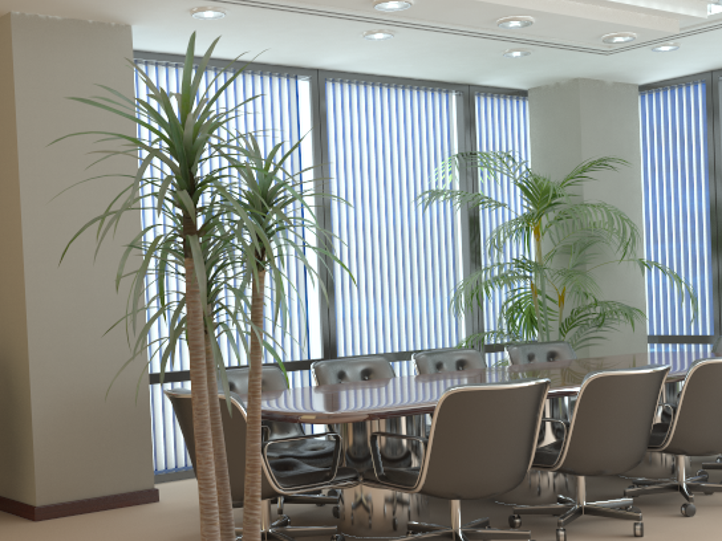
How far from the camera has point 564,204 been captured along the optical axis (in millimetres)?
10261

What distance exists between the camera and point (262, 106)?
356 inches

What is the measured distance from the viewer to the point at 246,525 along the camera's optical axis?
3.49 m

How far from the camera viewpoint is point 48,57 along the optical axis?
714 centimetres

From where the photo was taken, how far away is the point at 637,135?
10.6 m

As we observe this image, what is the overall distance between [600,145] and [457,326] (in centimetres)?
201

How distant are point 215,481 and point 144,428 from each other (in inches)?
163

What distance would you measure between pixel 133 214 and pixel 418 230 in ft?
10.3

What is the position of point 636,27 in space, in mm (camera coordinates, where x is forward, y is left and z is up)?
(7350, -1709, 1507)

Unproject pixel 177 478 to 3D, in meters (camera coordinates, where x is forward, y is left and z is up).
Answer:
(8.28, 1.31, -1.48)

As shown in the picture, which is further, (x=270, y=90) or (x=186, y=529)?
(x=270, y=90)

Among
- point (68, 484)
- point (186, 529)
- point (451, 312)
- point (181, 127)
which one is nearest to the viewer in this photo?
point (181, 127)

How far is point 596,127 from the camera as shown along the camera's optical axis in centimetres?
1023

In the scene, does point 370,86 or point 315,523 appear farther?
point 370,86

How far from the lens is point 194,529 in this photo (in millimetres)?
6485

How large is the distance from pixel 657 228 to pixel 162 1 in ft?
18.1

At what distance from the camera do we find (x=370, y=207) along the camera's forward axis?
9.68m

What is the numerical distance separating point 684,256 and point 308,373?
3.67 meters

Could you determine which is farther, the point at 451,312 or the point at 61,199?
the point at 451,312

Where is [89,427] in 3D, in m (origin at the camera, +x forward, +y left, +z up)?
(7.19, 1.68, -0.97)

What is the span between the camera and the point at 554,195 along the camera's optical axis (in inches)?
367

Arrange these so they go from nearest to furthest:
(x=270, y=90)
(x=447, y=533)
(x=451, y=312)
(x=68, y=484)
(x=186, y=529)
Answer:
(x=447, y=533), (x=186, y=529), (x=68, y=484), (x=270, y=90), (x=451, y=312)

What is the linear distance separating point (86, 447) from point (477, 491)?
2.91 m
